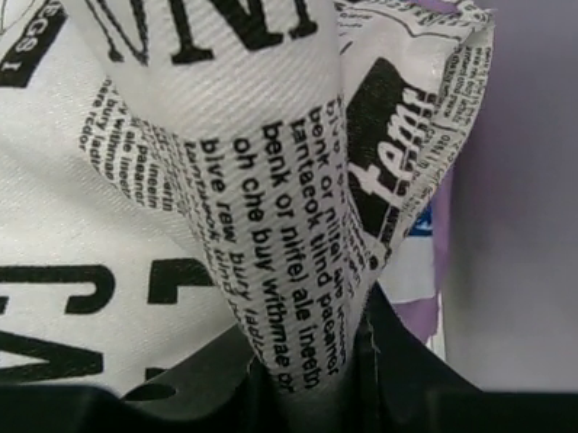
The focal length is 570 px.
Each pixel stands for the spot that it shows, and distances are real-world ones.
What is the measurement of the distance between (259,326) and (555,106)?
0.221 meters

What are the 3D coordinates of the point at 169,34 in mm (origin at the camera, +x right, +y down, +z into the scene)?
(-12, -18, 57)

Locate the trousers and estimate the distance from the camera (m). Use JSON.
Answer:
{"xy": [278, 247], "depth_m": 0.071}

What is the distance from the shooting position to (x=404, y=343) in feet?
0.311

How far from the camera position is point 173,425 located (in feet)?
0.140

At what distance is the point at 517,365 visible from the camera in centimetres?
28.8

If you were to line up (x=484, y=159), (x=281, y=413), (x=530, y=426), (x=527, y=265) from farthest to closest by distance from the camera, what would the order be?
(x=484, y=159)
(x=527, y=265)
(x=281, y=413)
(x=530, y=426)

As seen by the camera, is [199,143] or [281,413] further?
[281,413]

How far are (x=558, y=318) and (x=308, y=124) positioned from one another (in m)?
0.229

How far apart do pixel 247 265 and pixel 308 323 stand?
14 mm

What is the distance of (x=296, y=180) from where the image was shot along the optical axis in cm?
6.6

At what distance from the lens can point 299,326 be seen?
0.260ft

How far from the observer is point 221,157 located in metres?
0.063

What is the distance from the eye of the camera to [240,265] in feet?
0.238

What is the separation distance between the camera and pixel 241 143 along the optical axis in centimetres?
6.2

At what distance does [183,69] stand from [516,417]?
44 mm

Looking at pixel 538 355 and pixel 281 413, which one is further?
pixel 538 355

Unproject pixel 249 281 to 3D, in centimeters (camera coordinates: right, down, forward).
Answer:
(-0.5, 0.8, 7.4)
